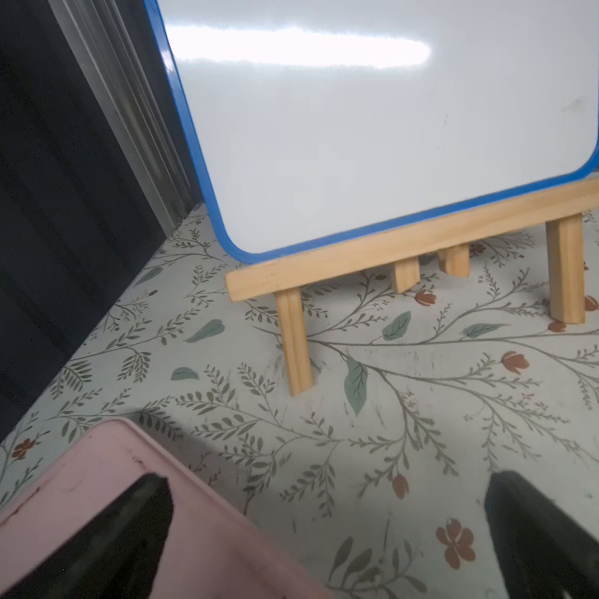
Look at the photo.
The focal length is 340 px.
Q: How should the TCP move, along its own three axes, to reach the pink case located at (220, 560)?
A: Left by 4.1 centimeters / down by 5.6 centimeters / forward by 1.1 centimeters.
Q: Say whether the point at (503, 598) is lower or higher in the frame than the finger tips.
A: Lower.
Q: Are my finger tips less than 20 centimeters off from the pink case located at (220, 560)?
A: Yes.
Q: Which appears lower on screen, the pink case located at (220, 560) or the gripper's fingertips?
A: The pink case located at (220, 560).
